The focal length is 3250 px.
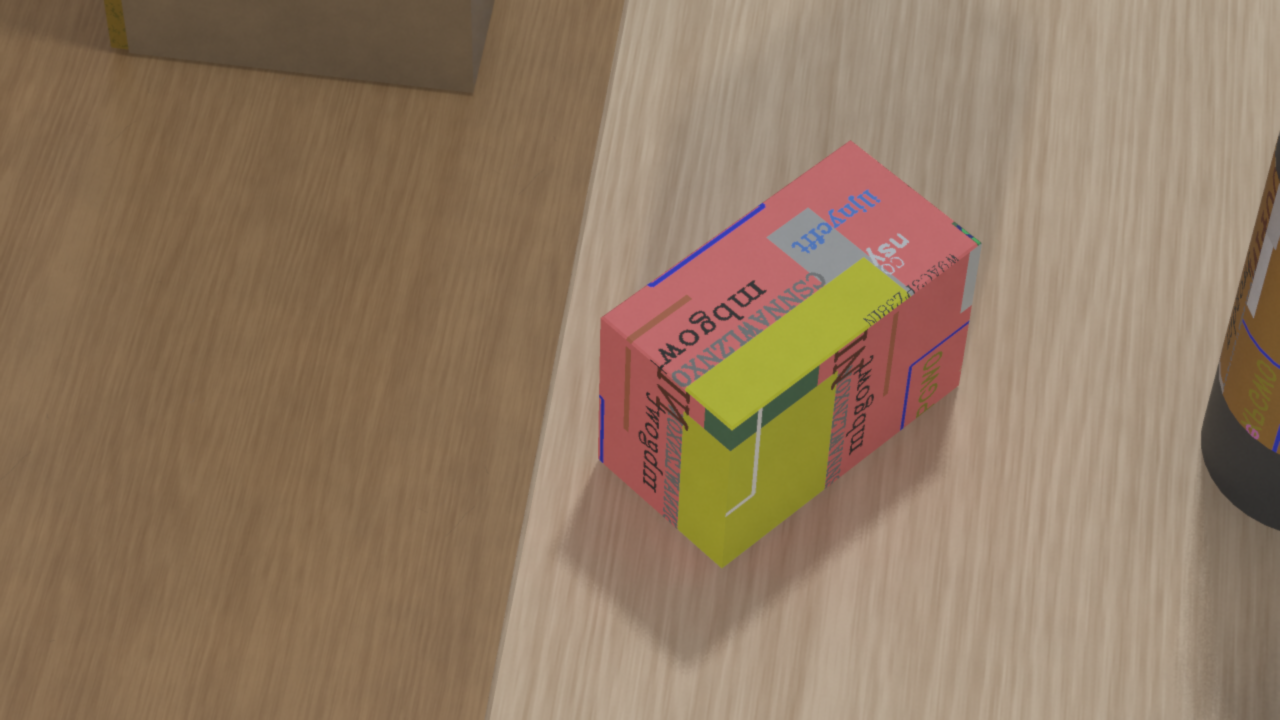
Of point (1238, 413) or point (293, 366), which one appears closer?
point (1238, 413)

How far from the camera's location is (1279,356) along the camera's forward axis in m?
1.064

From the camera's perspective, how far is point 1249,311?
1.071 metres

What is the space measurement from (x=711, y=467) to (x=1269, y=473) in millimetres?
194

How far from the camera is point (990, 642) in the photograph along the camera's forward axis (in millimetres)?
1095

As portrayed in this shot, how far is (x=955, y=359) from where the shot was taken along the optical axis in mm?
1144

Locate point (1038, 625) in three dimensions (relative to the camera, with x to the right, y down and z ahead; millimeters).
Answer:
(135, 90, 1099)

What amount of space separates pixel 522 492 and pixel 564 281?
190 millimetres

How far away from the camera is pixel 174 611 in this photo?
2172mm

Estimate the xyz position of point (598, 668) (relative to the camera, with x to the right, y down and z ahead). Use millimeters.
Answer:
(-14, 103, 1085)

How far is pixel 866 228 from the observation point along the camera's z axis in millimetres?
1100

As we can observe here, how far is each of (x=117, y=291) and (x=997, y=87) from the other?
1205 millimetres

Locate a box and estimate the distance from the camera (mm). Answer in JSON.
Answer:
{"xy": [784, 351], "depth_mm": 1067}

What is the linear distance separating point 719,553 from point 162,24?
56.43 inches

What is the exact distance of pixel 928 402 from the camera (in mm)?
1150

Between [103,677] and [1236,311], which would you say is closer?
[1236,311]

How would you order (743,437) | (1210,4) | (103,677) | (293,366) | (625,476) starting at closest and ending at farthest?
(743,437)
(625,476)
(1210,4)
(103,677)
(293,366)

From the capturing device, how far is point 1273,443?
1.094 metres
